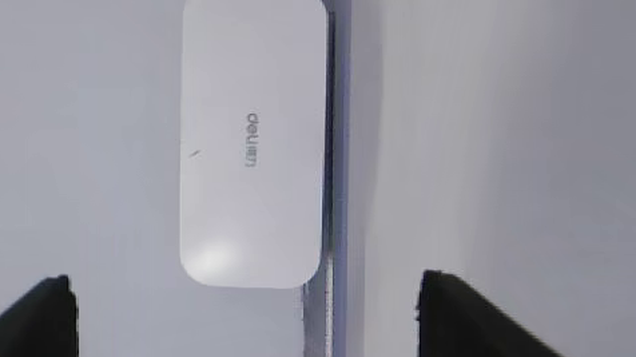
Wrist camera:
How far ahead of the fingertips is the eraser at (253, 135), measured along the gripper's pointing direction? Roughly 16.2cm.
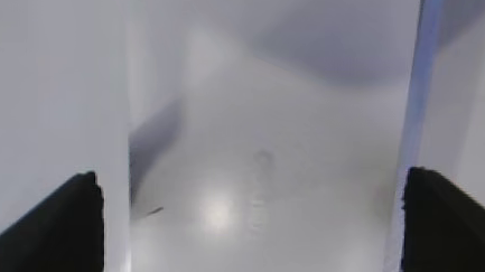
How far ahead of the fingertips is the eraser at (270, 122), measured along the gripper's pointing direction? Roughly 1.0cm.
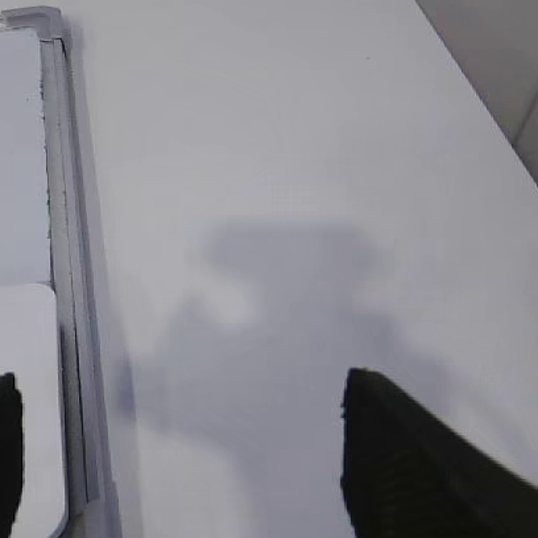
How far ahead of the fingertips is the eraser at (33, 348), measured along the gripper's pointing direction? Roughly 16.7cm.
